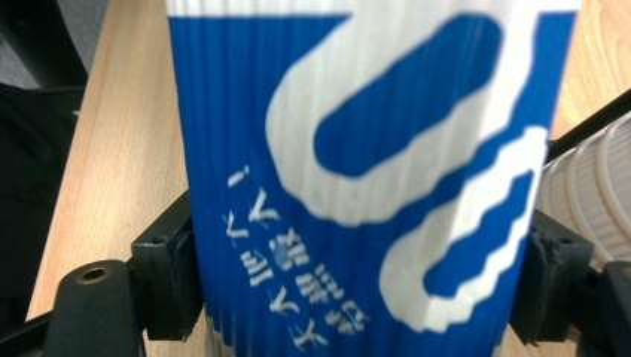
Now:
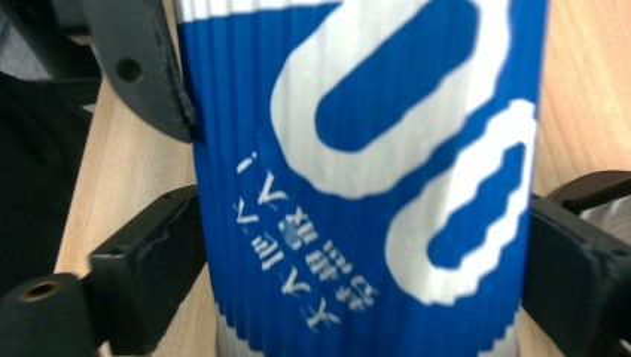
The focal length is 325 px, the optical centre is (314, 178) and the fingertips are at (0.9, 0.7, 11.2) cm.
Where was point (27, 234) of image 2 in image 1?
[21, 222]
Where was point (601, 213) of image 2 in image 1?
[544, 173]
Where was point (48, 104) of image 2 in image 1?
[41, 109]
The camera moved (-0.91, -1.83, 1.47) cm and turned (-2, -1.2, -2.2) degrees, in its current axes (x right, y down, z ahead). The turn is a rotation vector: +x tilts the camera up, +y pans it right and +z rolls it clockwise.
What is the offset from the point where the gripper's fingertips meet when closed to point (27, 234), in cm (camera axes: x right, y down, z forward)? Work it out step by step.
Match in image 1: (21, 222)
Lens distortion: small
Without the rotation = (21, 222) rotated by (2, 1.2, 2.2) degrees = (33, 199)
Disparity in y = 199 - 234 = -35 px
Pixels from centre = 199 - 178 = 21 px
Depth = (focal length * move down - pixels from centre * move ahead) / disparity = (325 * (-1.83) - 21 * 1.47) / (-35) = (-594.75 - 30.87) / (-35) = -625.62 / (-35) = 17.9 cm
Right of the camera ~ -16.0 cm
Down from the camera ~ 3.1 cm
From the fingertips = (right, down, depth) - fingertips = (-16.0, 3.1, 17.9) - (0.9, 0.7, 11.2) = (-16.9, 2.4, 6.7) cm
Is that point where the fingertips would close? no
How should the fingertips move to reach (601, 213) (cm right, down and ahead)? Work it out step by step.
Match in image 1: (544, 173)
Lens distortion: small
Without the rotation = (544, 173) rotated by (2, 1.2, 2.2) degrees = (555, 171)
Disparity in x = 555 - 601 = -46 px
Pixels from centre = 555 - 314 = 241 px
Depth = (focal length * move right - pixels from centre * move ahead) / disparity = (325 * (-0.91) - 241 * 1.47) / (-46) = (-295.75 - 354.27) / (-46) = -650.02 / (-46) = 14.1 cm
Right of the camera ~ 12.6 cm
Down from the camera ~ 1.6 cm
From the fingertips = (right, down, depth) - fingertips = (12.6, 1.6, 14.1) - (0.9, 0.7, 11.2) = (11.7, 0.9, 2.9) cm
Is that point where the fingertips would close? no
